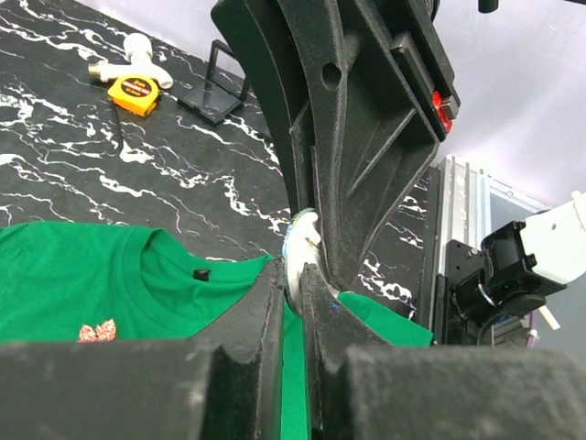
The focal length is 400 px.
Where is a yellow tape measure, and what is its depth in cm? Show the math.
Location: (133, 92)
Edge pixels: (114, 83), (156, 102)
Size in pixels = sqrt((156 - 114)^2 + (102 - 83)^2) = 46 px
Real size ≈ 6.1 cm
Distance from the camera = focal length * real size / size in pixels = 400 * 6.1 / 46 = 53.0 cm
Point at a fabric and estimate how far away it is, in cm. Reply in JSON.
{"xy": [51, 281], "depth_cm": 38.3}
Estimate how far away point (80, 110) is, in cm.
51.0
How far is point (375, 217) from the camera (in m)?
0.169
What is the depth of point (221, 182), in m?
0.522
